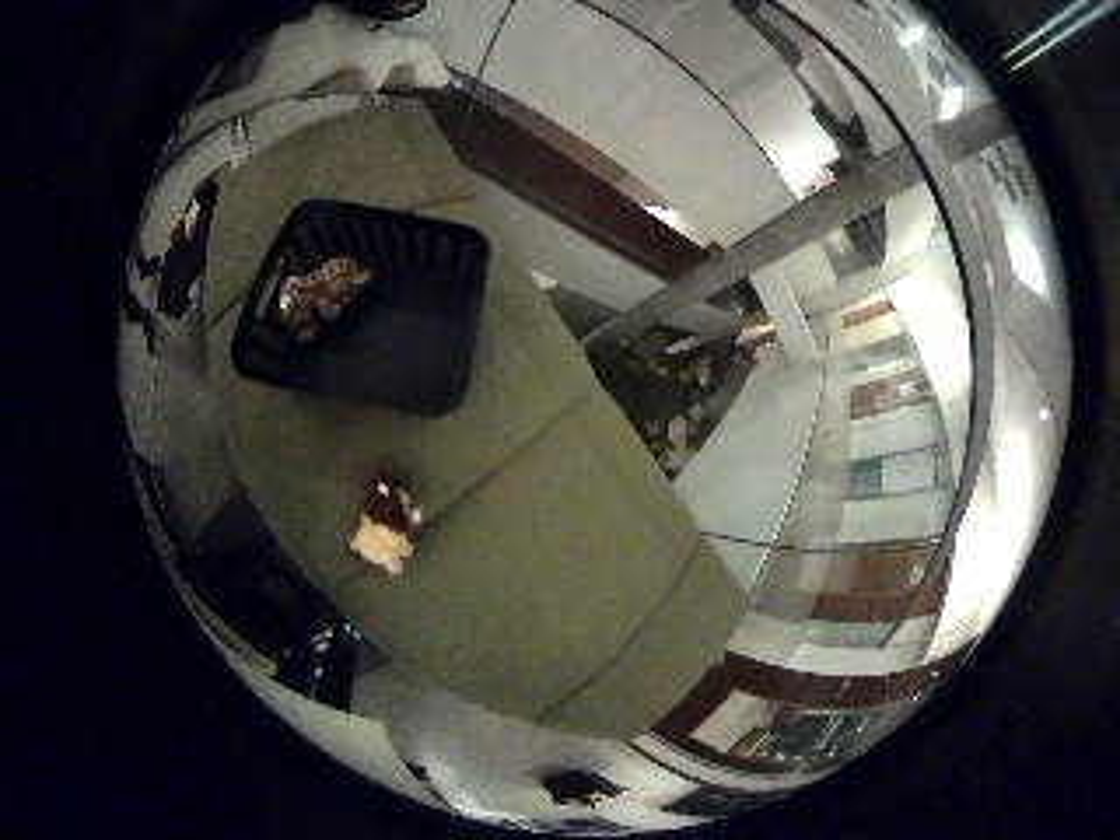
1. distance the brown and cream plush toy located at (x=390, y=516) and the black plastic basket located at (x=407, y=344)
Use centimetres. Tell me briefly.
28.7 cm or so.
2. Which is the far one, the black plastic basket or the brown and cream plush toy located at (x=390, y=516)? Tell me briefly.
The black plastic basket is more distant.
